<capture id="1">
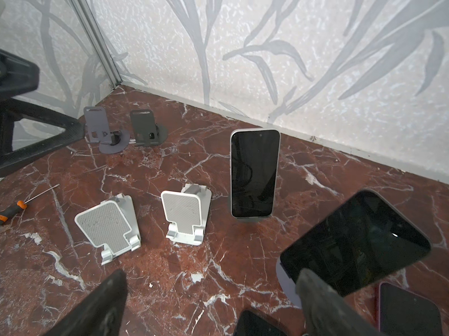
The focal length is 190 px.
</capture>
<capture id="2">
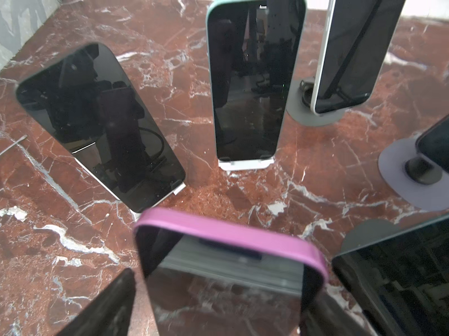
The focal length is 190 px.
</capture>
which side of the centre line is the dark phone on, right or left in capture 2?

left

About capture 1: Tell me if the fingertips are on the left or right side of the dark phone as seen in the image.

left

